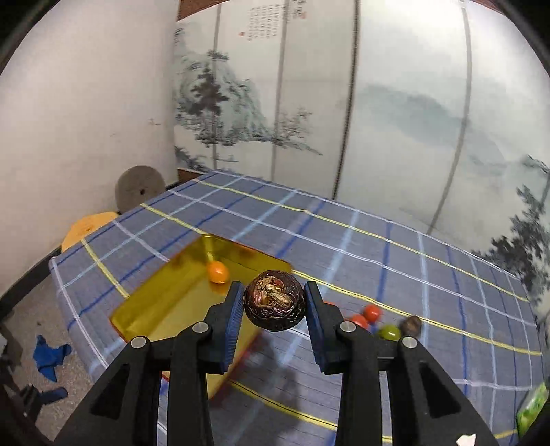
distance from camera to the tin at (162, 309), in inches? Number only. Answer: 11.2
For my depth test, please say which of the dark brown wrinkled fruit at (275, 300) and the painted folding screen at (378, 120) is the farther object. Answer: painted folding screen
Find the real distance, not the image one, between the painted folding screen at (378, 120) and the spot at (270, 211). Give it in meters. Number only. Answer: 0.610
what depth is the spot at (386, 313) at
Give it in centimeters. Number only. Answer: 30.6
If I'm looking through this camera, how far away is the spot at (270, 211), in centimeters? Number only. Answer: 55.8
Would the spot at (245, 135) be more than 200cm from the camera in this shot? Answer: no
